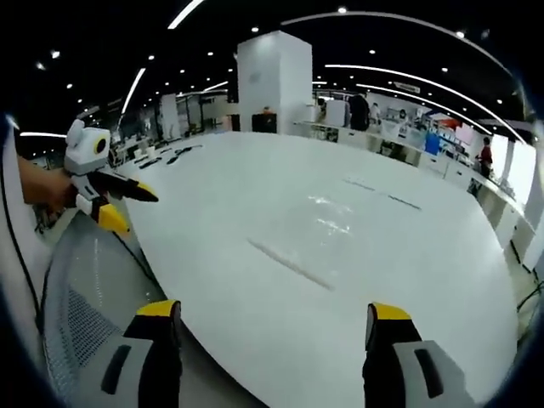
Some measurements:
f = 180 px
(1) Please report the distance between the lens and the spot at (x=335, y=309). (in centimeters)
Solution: Somewhere near 20.5 centimeters.
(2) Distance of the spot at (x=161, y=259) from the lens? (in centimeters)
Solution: About 27.9 centimeters.
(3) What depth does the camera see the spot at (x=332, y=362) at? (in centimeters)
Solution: Maybe 14.6 centimeters.
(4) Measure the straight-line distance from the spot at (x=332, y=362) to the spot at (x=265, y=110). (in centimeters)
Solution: Just about 307.9 centimeters.
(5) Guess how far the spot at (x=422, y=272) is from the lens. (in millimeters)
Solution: I'd estimate 231 millimeters.
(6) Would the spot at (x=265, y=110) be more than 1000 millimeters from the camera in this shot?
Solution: yes
